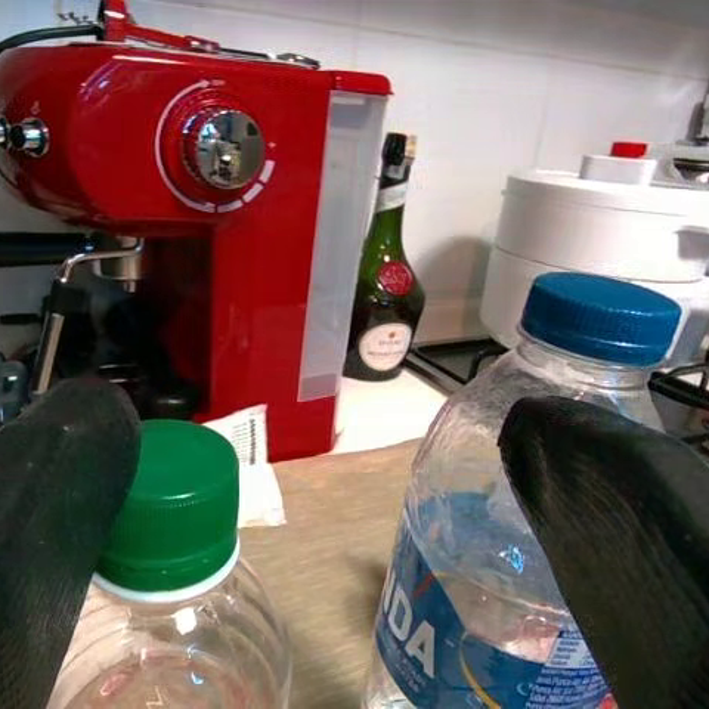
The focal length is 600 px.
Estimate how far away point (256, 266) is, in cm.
39.1
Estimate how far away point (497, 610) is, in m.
0.138
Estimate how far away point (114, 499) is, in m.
0.086
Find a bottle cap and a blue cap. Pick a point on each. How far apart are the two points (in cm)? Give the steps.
Bottle cap: pixel (172, 538), depth ≈ 10.3 cm
Blue cap: pixel (593, 316), depth ≈ 12.4 cm
Gap across the image ≈ 9.3 cm
Depth gap = 12.4 - 10.3 = 2.1 cm
Total distance = sqrt(gap across the image^2 + depth gap^2) = sqrt(9.3^2 + 2.1^2) = 9.5 cm
